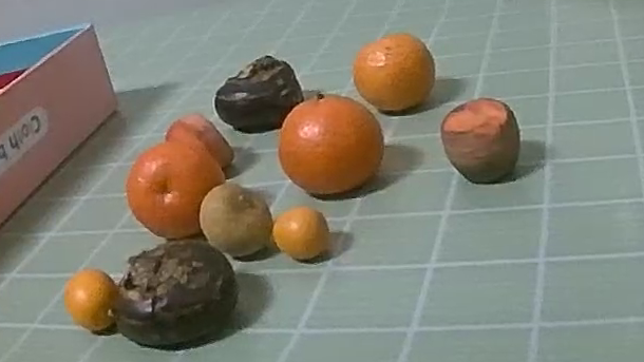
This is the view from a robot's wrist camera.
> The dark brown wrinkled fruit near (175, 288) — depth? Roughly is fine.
The camera is 24cm from the dark brown wrinkled fruit near (175, 288).
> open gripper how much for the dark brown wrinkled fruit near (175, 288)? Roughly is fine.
Something like 4cm.
